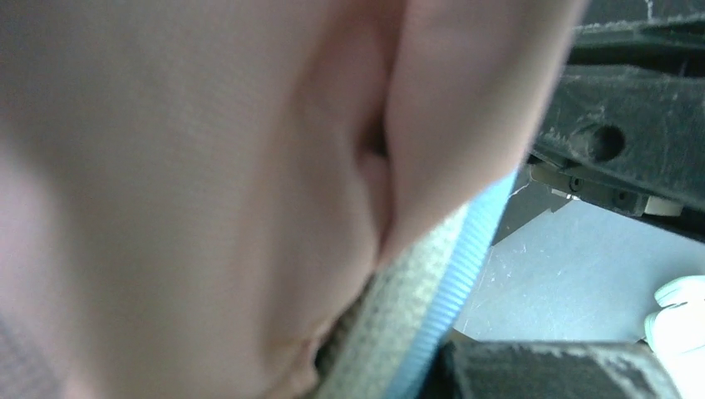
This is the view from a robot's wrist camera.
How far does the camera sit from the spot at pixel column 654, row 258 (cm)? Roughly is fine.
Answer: Its depth is about 58 centimeters.
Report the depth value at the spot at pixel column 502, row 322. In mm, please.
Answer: That's 489 millimeters.
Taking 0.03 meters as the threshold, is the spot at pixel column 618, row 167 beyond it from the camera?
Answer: yes
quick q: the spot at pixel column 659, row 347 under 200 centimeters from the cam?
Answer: yes
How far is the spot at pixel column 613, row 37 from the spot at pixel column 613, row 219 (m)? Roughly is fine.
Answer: 0.54 meters or so.
